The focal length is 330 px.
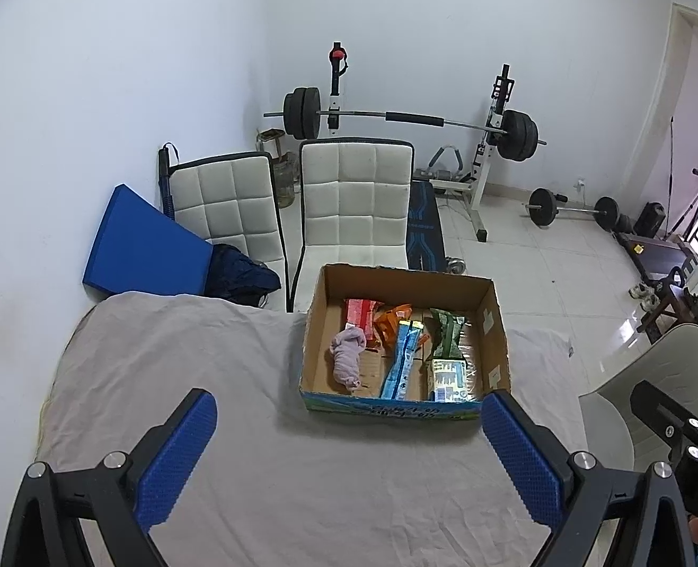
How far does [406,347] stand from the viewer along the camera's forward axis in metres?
0.535

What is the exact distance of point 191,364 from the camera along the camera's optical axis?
21.85 inches

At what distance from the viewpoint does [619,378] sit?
75.1 cm

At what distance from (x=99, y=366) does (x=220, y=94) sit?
4.065ft

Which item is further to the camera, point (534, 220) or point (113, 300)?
point (534, 220)

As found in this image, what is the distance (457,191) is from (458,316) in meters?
1.866

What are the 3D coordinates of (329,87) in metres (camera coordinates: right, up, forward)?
(-0.117, 1.204, 1.728)

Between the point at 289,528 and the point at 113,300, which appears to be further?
the point at 113,300

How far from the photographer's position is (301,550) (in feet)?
1.186

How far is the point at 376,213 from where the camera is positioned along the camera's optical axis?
1.138 m

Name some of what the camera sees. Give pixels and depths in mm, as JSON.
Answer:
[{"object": "printed packet", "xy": [449, 375], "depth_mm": 485}, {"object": "orange packet", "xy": [390, 320], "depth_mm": 581}, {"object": "green packet", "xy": [446, 333], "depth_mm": 552}, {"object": "blue packet", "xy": [401, 362], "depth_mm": 521}, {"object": "purple sock", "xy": [348, 357], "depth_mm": 519}, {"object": "red packet", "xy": [359, 312], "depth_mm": 602}]

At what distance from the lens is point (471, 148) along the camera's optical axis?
192.5 cm

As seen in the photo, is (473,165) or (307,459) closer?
(307,459)

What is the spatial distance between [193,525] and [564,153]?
2.758 m

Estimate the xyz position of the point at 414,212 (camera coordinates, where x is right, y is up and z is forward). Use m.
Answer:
(0.364, 0.401, 1.763)

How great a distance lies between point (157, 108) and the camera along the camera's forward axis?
31.26 inches

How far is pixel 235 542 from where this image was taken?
35.5cm

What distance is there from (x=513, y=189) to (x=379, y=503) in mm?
2393
